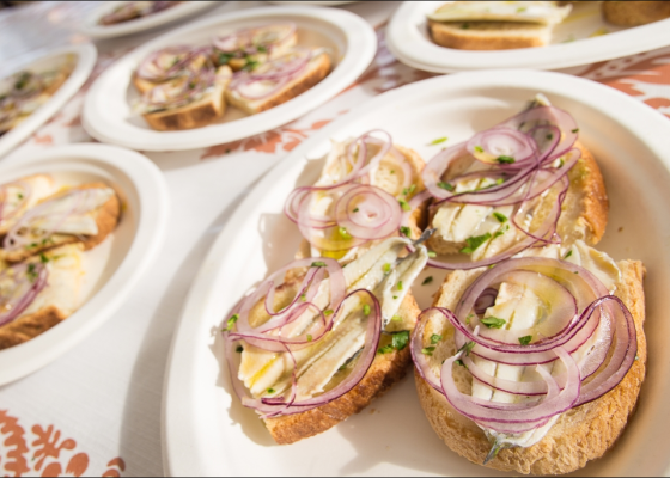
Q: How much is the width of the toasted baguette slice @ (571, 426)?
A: The toasted baguette slice @ (571, 426): about 7.4 cm.
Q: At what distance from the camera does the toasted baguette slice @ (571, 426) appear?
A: Its depth is about 16.5 cm.
